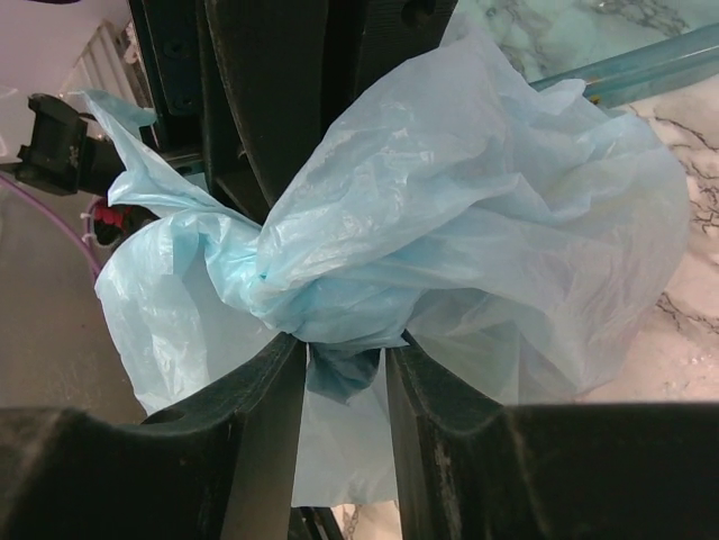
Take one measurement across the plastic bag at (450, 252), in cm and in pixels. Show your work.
Actual size ~ 22.8 cm
Edges: (107, 322), (687, 204)
Size in the image = sqrt((687 - 107)**2 + (322 - 204)**2) = 592 px
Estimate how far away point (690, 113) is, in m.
0.25
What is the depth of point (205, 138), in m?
0.12
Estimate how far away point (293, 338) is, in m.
0.12
